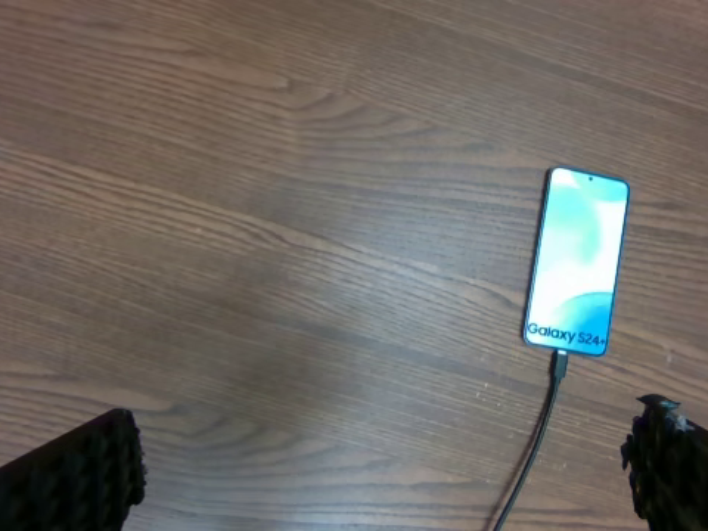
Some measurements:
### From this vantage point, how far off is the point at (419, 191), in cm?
41.1 cm.

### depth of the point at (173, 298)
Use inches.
15.5 in.

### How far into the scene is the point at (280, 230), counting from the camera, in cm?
40.1 cm.

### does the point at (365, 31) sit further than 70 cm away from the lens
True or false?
False.

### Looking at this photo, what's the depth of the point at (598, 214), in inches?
16.2 in.

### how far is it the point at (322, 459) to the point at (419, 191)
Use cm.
23.8 cm.

